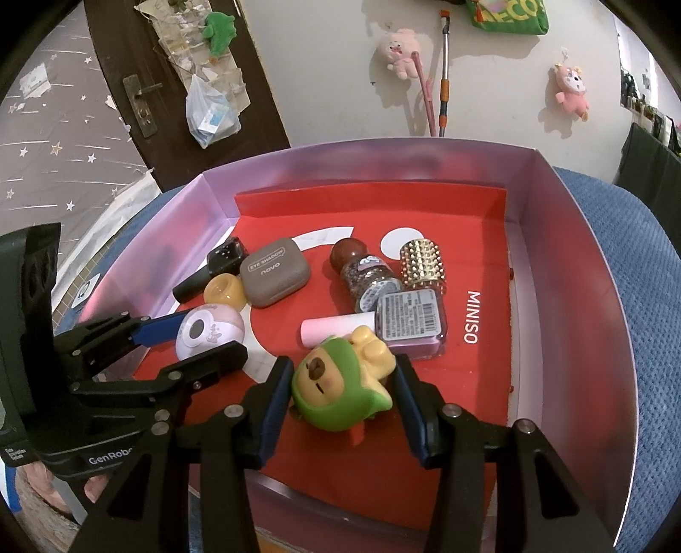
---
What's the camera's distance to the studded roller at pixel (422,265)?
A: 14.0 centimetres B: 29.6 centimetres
A
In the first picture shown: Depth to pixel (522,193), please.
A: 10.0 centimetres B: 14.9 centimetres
B
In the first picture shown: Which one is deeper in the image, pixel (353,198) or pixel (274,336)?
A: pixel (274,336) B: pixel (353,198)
B
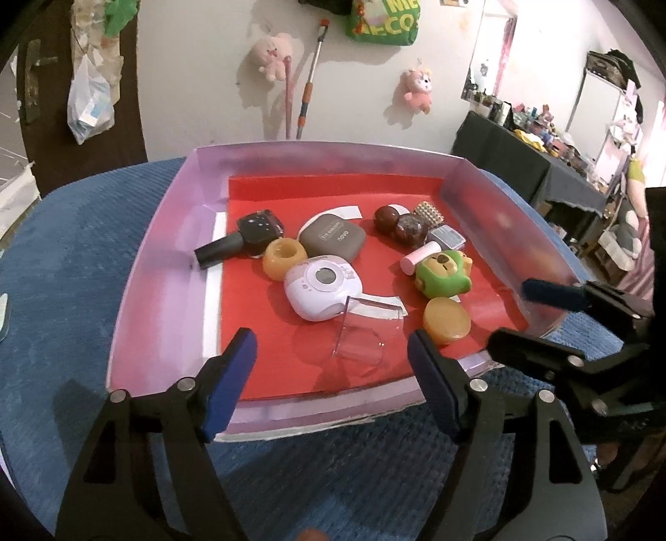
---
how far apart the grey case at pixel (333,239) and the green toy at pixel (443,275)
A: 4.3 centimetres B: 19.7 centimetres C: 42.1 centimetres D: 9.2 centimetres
D
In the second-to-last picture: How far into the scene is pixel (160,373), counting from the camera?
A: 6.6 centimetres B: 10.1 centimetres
B
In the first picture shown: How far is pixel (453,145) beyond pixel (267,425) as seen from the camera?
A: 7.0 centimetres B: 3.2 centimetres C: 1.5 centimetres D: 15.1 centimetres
A
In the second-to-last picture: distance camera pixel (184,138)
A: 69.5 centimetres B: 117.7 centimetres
A
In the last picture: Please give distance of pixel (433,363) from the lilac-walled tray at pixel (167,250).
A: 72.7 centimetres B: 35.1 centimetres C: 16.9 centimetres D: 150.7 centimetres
C
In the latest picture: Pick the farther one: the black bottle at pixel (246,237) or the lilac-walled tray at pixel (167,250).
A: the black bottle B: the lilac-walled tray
A
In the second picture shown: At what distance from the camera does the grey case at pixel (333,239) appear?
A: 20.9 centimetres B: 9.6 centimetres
A
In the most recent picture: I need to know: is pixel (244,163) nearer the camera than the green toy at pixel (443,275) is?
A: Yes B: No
B
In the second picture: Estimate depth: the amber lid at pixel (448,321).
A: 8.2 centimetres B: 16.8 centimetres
B
